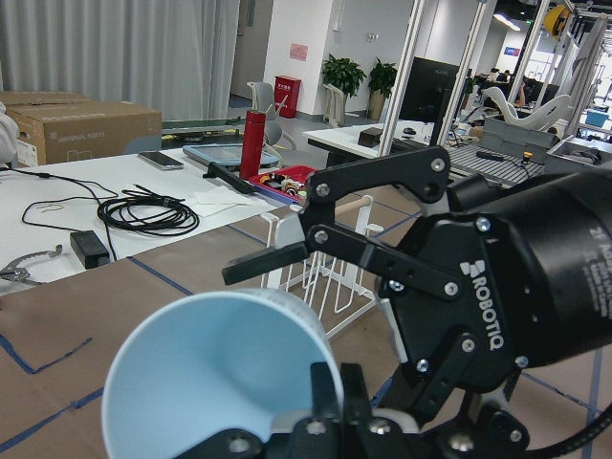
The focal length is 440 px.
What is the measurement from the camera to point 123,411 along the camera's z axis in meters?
0.159

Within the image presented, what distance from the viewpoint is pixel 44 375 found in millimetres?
501

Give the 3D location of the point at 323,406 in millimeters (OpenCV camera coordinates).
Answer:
(4, 51, 126)

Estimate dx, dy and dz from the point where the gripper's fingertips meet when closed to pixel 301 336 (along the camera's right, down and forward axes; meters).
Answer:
(-0.016, -0.010, 0.041)

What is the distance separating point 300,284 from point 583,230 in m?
0.627

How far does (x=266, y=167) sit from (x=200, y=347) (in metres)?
1.403

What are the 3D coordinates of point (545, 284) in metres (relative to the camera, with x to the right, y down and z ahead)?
(0.089, 0.021, 0.166)

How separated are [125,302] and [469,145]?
2.058m

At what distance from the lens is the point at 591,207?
0.174 meters

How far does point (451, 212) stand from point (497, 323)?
5.1 cm

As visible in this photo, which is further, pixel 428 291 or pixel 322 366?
pixel 428 291

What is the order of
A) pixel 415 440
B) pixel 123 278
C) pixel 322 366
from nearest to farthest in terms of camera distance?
pixel 415 440 → pixel 322 366 → pixel 123 278

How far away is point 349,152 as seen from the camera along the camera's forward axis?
208.5 cm

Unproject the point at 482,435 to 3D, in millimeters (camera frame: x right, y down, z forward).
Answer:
(42, 50, 108)

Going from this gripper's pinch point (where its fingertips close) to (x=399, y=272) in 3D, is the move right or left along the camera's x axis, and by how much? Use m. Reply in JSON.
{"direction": "right", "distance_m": 0.025}

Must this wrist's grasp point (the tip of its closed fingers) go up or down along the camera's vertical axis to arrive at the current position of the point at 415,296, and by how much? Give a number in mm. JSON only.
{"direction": "up", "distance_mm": 30}

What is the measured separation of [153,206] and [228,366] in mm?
1019

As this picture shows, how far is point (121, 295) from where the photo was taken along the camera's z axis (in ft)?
2.177

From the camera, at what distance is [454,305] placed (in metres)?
0.187

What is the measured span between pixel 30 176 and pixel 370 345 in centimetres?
102.8

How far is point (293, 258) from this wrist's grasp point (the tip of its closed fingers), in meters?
0.054

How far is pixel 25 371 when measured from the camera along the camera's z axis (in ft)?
1.642

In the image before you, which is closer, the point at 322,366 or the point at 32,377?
the point at 322,366

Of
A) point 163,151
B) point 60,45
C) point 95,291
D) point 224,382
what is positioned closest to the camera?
point 224,382

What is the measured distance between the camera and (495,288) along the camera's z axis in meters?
0.188

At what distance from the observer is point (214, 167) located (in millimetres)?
1418

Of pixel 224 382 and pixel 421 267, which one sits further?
pixel 224 382
